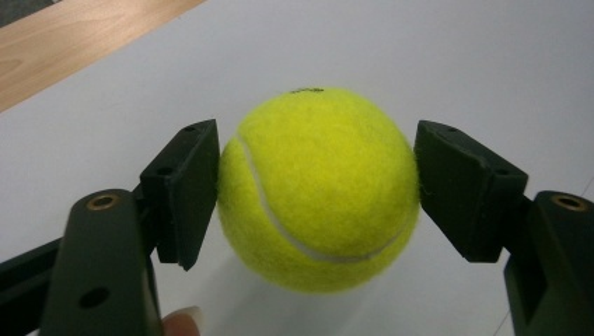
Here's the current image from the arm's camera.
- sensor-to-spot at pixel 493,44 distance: 25.1 centimeters
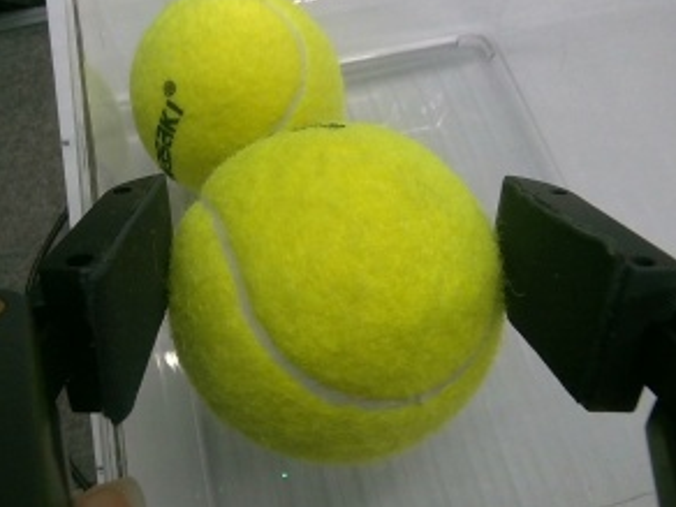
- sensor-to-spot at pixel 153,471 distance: 14.6 centimeters
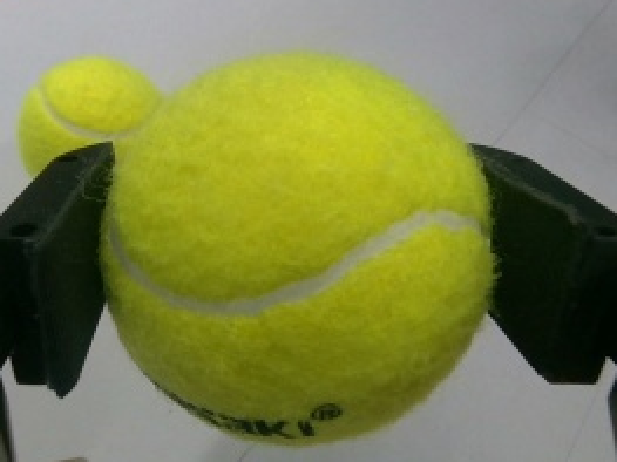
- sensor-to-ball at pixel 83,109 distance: 18.2 centimeters
